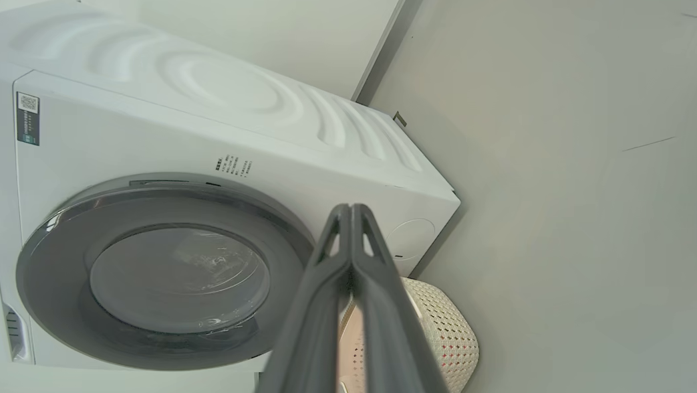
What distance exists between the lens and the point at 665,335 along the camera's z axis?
315 millimetres

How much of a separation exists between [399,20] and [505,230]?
647mm

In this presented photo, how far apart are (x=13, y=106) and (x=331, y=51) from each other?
0.718m

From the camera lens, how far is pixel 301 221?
486 millimetres

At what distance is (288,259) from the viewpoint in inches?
20.72

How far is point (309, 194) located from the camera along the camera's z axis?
0.467 m

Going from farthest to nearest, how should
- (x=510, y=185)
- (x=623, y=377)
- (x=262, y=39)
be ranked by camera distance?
(x=262, y=39) > (x=510, y=185) > (x=623, y=377)

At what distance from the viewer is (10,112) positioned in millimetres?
295

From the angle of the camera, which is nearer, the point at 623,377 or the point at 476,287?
the point at 623,377

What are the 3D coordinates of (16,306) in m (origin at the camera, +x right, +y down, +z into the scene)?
(-0.458, 0.153, 0.419)

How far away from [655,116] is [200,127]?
529mm

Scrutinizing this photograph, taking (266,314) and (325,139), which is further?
(266,314)

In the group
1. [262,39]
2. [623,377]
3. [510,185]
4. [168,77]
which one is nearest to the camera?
[623,377]

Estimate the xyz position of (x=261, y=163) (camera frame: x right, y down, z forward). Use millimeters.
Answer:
(-114, -43, 420)

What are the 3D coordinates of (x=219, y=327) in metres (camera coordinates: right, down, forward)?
(-0.250, 0.251, 0.628)

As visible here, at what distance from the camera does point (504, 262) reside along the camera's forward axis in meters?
0.509

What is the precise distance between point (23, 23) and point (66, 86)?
166mm

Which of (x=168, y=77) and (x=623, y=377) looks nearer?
(x=623, y=377)

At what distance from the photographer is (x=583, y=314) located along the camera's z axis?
39.0cm

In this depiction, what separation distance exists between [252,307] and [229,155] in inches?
13.58

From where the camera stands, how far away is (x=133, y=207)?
0.371m

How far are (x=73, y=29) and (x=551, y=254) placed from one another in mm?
711

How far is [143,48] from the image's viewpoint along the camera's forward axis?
45.2 centimetres
